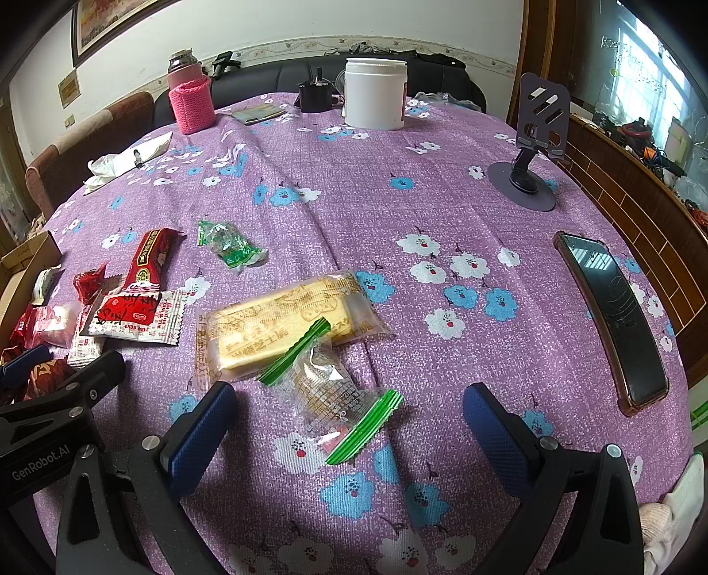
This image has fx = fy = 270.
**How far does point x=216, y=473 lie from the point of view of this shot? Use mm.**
89 millimetres or so.

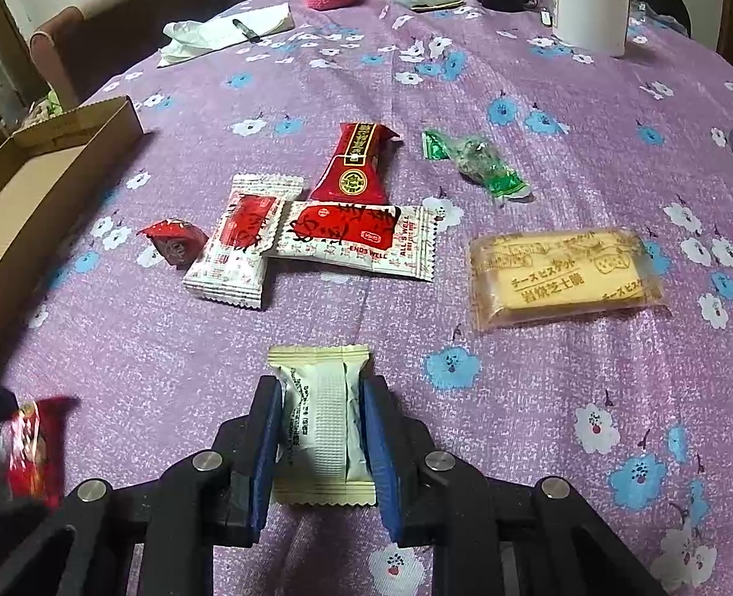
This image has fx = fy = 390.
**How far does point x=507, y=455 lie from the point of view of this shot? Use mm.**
113 millimetres or so.

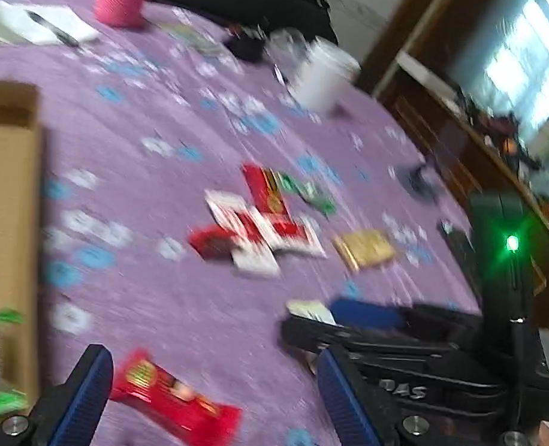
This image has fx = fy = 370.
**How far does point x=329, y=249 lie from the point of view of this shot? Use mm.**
339 millimetres or so.

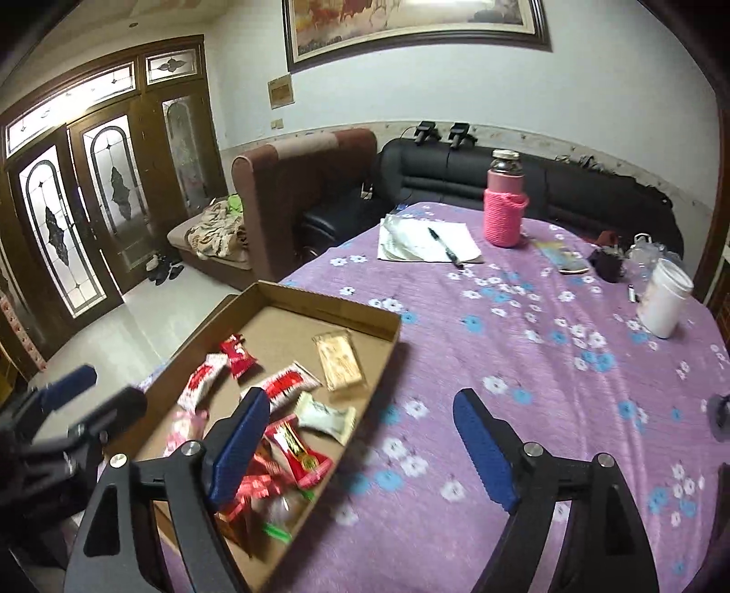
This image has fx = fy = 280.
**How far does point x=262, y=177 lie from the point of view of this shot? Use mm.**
1121 millimetres or so.

